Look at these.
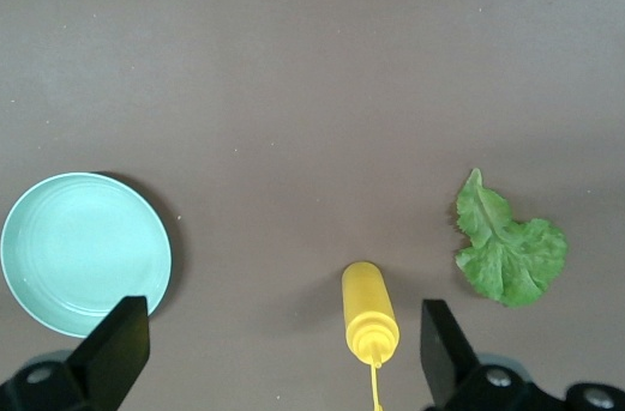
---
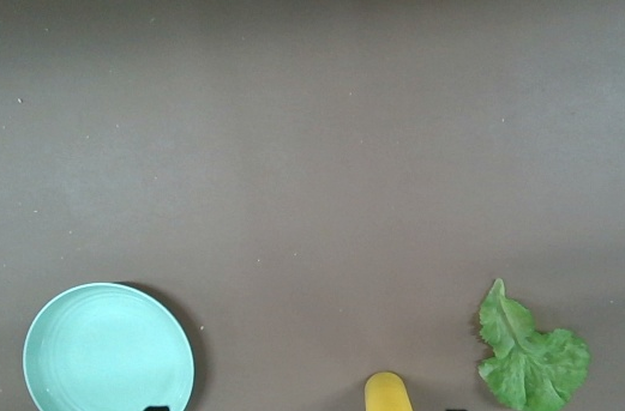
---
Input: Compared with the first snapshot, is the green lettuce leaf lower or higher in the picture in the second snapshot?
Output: lower
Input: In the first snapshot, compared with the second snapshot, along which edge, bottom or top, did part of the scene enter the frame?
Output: bottom
